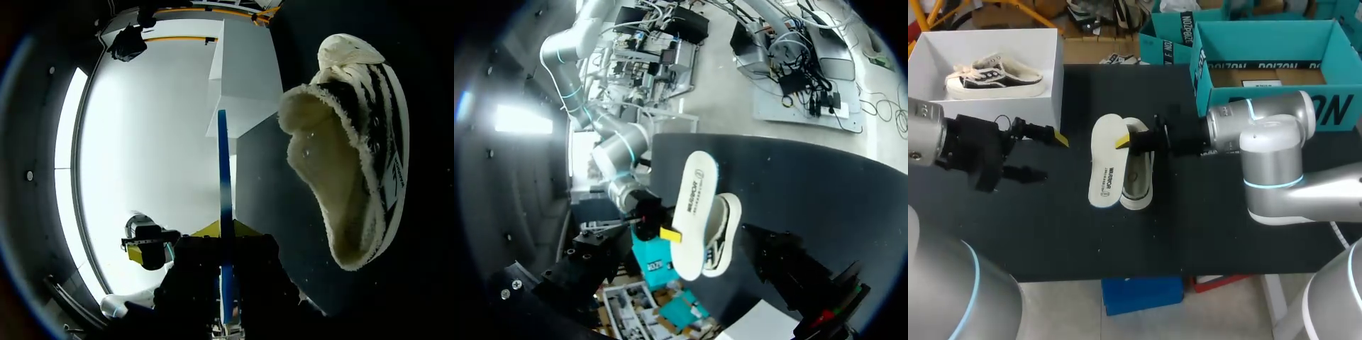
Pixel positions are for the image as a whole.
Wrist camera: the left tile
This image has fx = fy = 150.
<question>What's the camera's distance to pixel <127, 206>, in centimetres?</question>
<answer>Looks like 131.0 cm.</answer>
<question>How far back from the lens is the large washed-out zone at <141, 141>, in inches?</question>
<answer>52.0 in from the camera.</answer>
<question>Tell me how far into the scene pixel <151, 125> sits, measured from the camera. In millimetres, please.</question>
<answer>Depth: 1331 mm.</answer>
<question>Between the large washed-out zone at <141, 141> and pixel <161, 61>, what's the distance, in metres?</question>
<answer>It's about 0.962 m.</answer>
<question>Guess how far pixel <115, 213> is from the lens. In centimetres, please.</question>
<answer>Close to 127.5 cm.</answer>
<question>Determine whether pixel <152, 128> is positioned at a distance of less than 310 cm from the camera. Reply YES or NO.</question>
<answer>YES</answer>
